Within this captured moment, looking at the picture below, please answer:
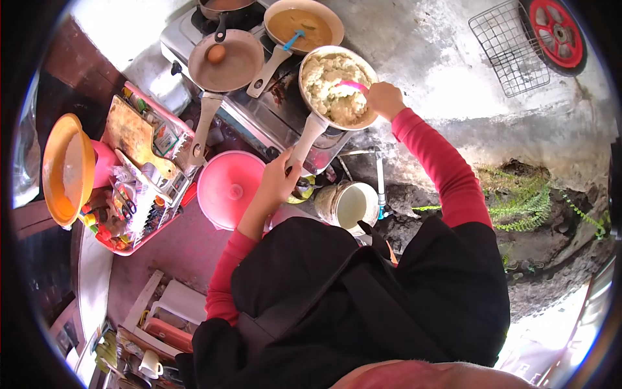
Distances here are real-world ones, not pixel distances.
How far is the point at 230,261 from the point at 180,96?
1.052 m

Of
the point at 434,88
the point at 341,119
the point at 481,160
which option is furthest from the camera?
the point at 481,160

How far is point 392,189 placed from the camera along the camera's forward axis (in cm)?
121.1

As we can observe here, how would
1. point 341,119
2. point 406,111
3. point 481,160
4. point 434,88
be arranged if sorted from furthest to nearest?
point 481,160 > point 434,88 > point 341,119 > point 406,111

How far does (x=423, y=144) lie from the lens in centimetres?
32.2

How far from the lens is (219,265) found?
310 millimetres

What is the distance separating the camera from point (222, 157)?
2.512 ft

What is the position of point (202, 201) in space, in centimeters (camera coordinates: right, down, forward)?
(-48.0, 5.4, 71.7)

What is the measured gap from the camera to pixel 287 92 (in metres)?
0.513

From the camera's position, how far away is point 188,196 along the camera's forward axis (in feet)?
3.456

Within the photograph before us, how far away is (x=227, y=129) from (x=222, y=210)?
0.636 meters

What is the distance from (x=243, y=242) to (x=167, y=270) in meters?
1.198

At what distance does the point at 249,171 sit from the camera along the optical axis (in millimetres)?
774

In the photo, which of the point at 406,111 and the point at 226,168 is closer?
the point at 406,111

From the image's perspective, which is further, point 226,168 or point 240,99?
point 226,168

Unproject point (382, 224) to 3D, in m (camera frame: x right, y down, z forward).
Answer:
(0.447, 0.259, 1.349)

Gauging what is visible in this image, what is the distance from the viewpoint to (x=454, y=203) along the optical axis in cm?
25.9

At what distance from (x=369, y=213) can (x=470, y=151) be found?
0.705 m

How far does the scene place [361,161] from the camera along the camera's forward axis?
125.8 cm

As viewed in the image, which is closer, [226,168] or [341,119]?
[341,119]

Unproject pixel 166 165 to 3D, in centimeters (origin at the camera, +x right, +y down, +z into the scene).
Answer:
(-44.5, -6.6, 45.3)

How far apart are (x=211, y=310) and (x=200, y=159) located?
0.956 feet

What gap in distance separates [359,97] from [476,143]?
1.802 ft
